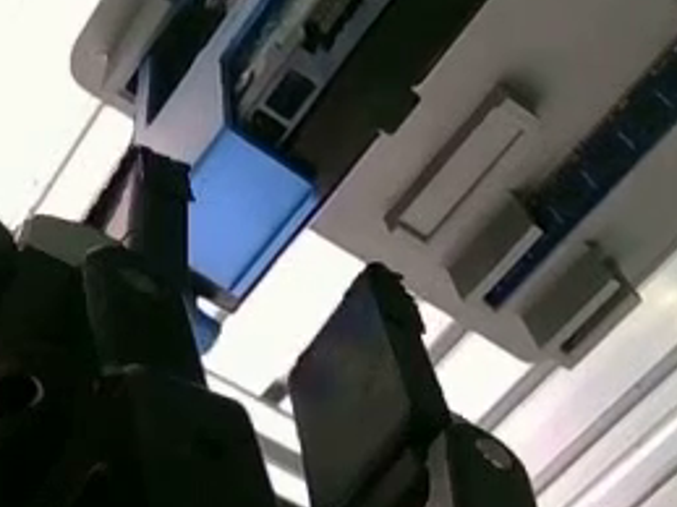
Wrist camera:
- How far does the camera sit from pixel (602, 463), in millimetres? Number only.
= 439
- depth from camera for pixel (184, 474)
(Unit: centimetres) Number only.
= 8.5
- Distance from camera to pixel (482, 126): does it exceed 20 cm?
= yes
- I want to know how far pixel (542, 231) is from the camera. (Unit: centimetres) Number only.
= 34.9
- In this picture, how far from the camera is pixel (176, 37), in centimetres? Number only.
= 26.2
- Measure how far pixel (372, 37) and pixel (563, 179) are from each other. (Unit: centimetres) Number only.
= 18.9
